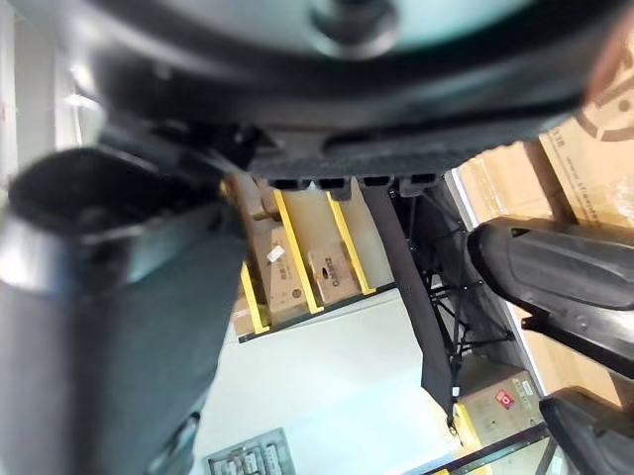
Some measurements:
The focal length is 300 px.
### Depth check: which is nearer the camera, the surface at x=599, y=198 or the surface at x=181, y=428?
The surface at x=181, y=428

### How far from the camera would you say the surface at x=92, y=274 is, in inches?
Around 1.7 inches

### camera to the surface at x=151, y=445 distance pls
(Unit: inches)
Around 2.9 inches

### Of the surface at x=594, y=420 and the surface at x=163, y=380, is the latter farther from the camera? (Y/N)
N

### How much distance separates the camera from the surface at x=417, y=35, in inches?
Around 1.7 inches

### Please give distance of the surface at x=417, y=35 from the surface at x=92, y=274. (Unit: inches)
Around 2.3 inches

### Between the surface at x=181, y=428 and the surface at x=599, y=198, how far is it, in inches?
Around 15.2 inches

